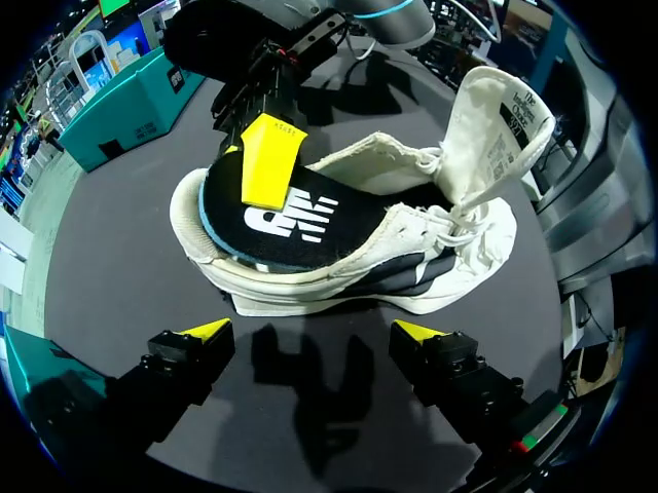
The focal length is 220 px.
Which sits further from the lens, the spot at pixel (441, 302) or the spot at pixel (283, 142)? Answer in a sentence.
Answer: Checking the spot at pixel (283, 142) against the spot at pixel (441, 302), the farther from the camera turns out to be the spot at pixel (441, 302).
Is the camera closer to the spot at pixel (375, 376) than to the spot at pixel (285, 117)?
Answer: No
distance from camera to the spot at pixel (238, 303)? Answer in a sentence.
Answer: The z-distance from the camera to the spot at pixel (238, 303) is 161 mm.
The spot at pixel (441, 302) from the spot at pixel (375, 376), distance? Answer in a sentence.
Answer: The spot at pixel (441, 302) and the spot at pixel (375, 376) sit about 82 mm from each other.
Tell me how far into the scene the spot at pixel (335, 238) sits, measured from the camera. Tell me briefly.
Answer: The depth of the spot at pixel (335, 238) is 109 mm.
